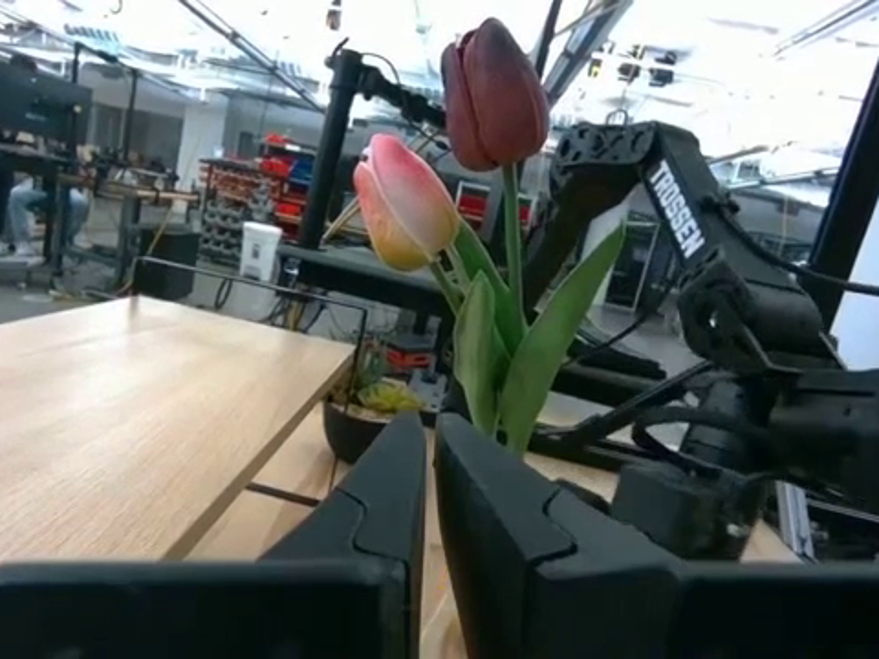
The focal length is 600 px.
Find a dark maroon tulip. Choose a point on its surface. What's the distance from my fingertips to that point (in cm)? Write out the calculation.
Where the fingertips would meet: pixel (431, 438), depth ≈ 11.0 cm
Dark maroon tulip: pixel (495, 97), depth ≈ 17.4 cm
Forward = object depth − fingertip depth = 17.4 − 11.0 = 6.4 cm
Right of the fingertips ≈ 2.5 cm
Down from the fingertips ≈ -8.9 cm
Distance = √(forward² + right² + down²) = √(6.4² + 2.5² + (-8.9)²) = 11.2 cm
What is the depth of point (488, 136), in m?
0.178
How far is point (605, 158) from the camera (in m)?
0.532
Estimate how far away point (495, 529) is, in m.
0.069
